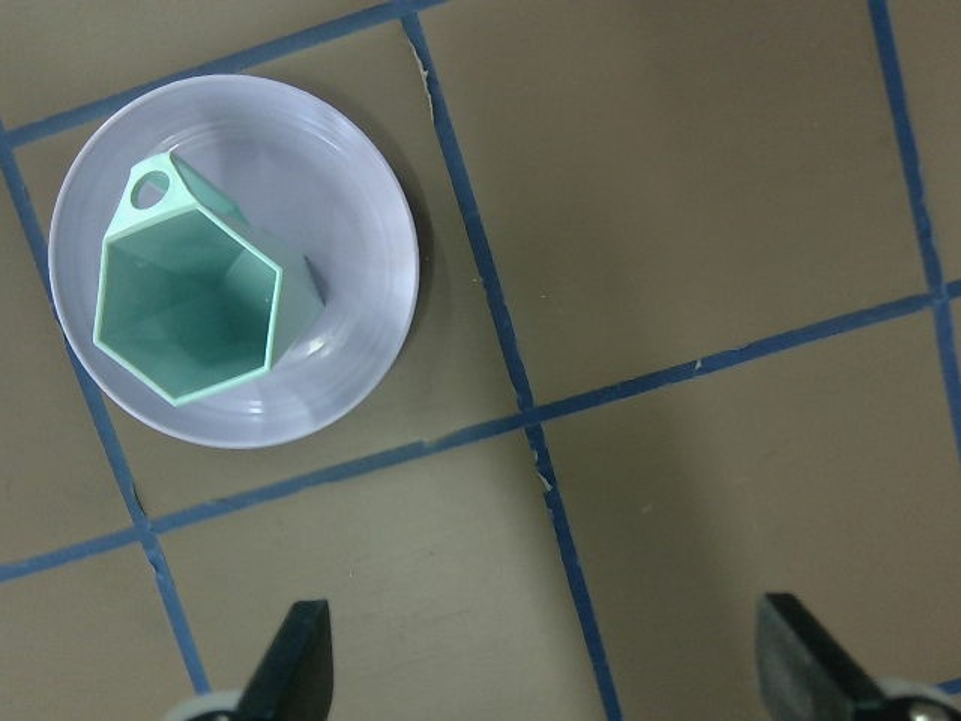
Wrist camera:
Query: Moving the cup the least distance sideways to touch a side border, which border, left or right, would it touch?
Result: Left.
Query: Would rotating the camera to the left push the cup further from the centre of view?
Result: No.
